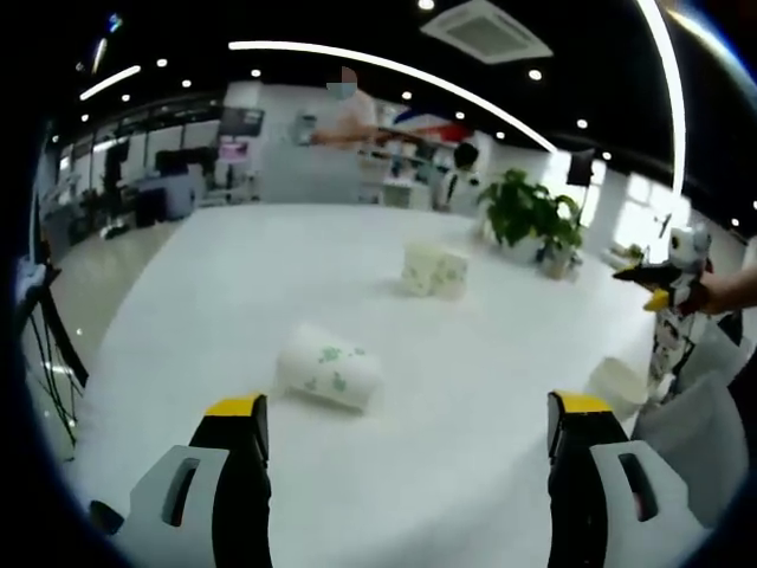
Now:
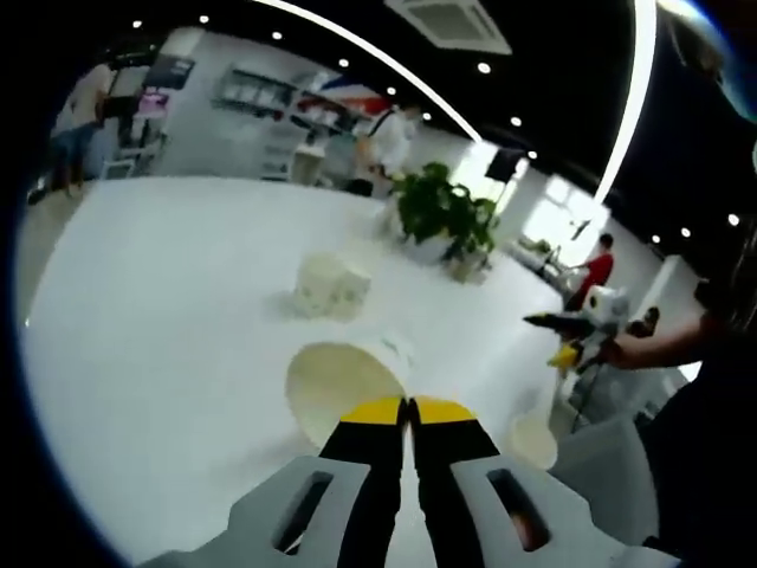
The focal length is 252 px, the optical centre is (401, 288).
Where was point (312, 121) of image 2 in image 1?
[393, 154]
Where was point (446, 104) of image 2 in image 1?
[514, 119]
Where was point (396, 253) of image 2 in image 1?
[492, 257]
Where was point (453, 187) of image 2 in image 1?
[533, 189]
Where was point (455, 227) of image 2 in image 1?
[542, 227]
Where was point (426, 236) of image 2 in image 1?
[517, 238]
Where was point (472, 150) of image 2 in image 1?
[550, 162]
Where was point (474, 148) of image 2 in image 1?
[552, 159]
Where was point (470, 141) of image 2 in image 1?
[546, 153]
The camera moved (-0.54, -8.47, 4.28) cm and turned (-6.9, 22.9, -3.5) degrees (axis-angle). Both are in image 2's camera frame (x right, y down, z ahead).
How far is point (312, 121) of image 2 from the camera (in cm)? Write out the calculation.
Match in image 1: (393, 154)
Lens distortion: too large to triangulate
Depth by eye ~ 394.9 cm
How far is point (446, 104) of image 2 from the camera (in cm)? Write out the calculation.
Match in image 1: (514, 119)
Lens distortion: too large to triangulate
Depth by eye ~ 375.9 cm
